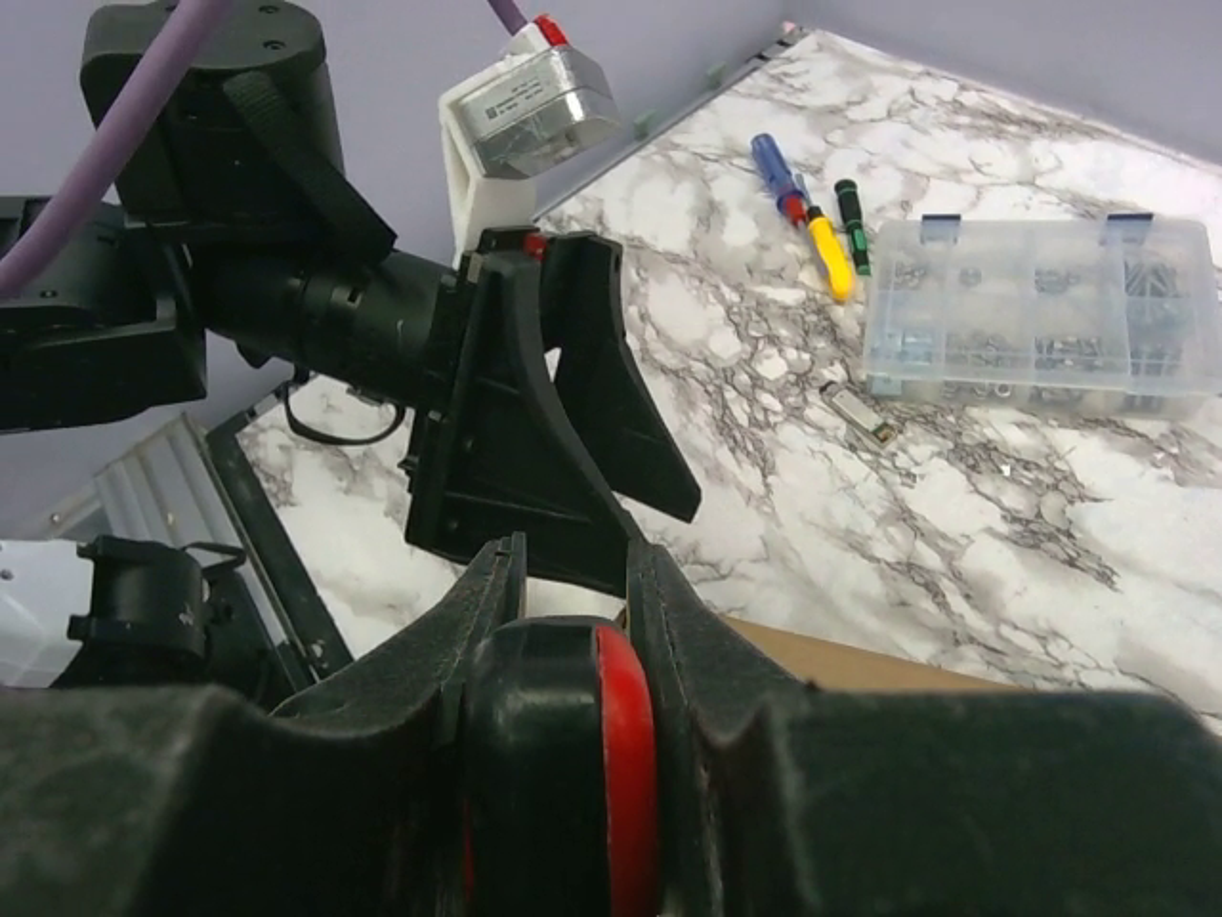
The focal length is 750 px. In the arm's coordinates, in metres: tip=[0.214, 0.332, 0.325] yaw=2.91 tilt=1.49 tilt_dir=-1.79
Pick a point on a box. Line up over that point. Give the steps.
Box: at (1075, 316)
Where the gripper would land: (739, 831)
Error right in the picture ≈ 0.245 m
Error up in the picture ≈ 0.273 m
Picture right, in the arm's axes = (cos(yaw), sin(yaw)) = (cos(2.91), sin(2.91)) = (-0.973, 0.230)
Picture up, in the arm's axes = (-sin(yaw), cos(yaw)) = (-0.230, -0.973)
Move = error right × picture right + error up × picture up = 0.245 × (-0.973, 0.230) + 0.273 × (-0.230, -0.973) = (-0.301, -0.209) m
New position = tip + move = (0.214, 0.332) + (-0.301, -0.209) = (-0.087, 0.123) m
Distance to move = √((-0.301)² + (-0.209)²) = 0.366 m
Lined up already (within 0.02 m)? 0.366 ≥ 0.02, so no
